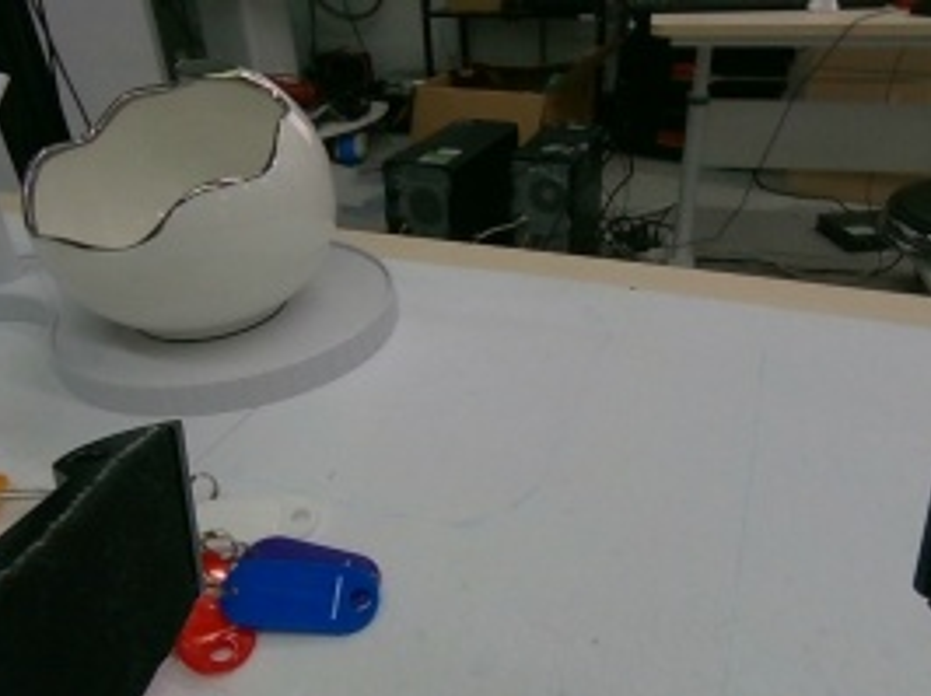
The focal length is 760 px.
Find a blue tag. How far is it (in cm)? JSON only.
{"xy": [299, 585], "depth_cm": 22.4}
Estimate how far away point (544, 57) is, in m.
2.910
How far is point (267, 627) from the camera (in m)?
0.222
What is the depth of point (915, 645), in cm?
21.4
